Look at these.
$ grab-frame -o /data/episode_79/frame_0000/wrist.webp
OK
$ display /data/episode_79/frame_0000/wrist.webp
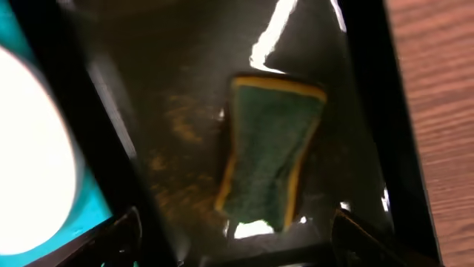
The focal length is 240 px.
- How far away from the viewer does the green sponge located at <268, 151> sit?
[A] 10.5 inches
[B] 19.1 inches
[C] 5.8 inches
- [C] 5.8 inches
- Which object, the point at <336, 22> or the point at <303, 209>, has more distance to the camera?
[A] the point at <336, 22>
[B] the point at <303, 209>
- [B] the point at <303, 209>
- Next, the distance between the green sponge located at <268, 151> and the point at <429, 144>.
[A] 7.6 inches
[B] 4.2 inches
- [B] 4.2 inches
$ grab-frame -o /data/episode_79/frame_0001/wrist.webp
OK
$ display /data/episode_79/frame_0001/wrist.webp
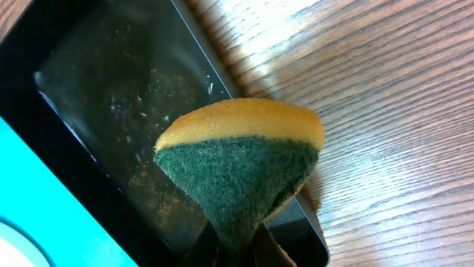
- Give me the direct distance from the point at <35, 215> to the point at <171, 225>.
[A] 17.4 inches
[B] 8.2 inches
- [B] 8.2 inches
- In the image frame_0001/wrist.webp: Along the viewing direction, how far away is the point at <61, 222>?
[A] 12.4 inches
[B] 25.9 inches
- [A] 12.4 inches
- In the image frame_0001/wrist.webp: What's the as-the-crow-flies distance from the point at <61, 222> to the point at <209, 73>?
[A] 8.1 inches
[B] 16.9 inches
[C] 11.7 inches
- [C] 11.7 inches
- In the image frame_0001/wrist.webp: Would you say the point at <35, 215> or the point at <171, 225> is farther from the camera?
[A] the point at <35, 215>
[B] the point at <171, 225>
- [A] the point at <35, 215>
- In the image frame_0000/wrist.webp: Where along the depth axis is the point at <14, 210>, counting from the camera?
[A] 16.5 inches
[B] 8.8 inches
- [B] 8.8 inches
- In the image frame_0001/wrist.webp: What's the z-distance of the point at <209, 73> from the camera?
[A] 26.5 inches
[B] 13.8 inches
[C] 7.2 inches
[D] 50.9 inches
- [C] 7.2 inches
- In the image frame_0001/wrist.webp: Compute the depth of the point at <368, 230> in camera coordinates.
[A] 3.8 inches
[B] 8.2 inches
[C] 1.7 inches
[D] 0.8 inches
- [B] 8.2 inches
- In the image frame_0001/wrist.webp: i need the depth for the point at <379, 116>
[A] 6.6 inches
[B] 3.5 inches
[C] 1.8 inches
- [A] 6.6 inches
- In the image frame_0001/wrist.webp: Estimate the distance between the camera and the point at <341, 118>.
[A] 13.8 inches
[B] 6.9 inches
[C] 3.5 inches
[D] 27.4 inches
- [B] 6.9 inches
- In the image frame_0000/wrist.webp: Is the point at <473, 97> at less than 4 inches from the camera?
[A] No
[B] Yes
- [A] No
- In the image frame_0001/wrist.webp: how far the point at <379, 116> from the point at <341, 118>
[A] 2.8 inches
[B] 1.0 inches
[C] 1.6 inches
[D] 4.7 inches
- [B] 1.0 inches
